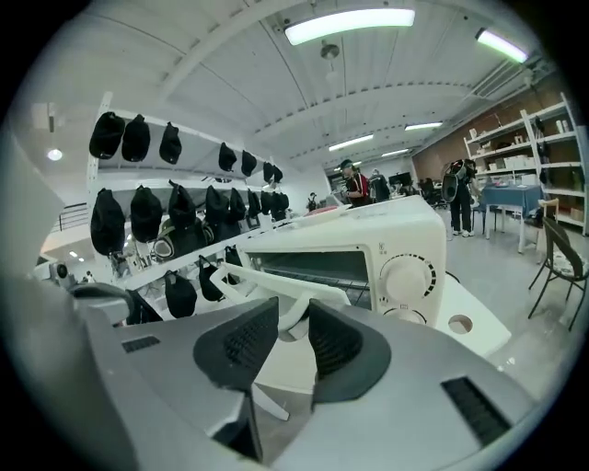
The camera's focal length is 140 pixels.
Along the camera's viewing axis, the knobs seen at (407, 275) are 0.11 m out.
The depth of the surface at (283, 212) is 1.96 m.
A straight line from the surface at (285, 118) to the knobs seen at (407, 275) would be 3.20 m long.
The surface at (170, 198) is at a depth of 0.59 m.
The difference in camera distance, the surface at (296, 143) minus the surface at (215, 199), is 2.59 m.
The camera depth at the surface at (302, 343) is 0.29 m.
Between the surface at (285, 118) and the surface at (343, 138), the one lying at greater depth is the surface at (343, 138).
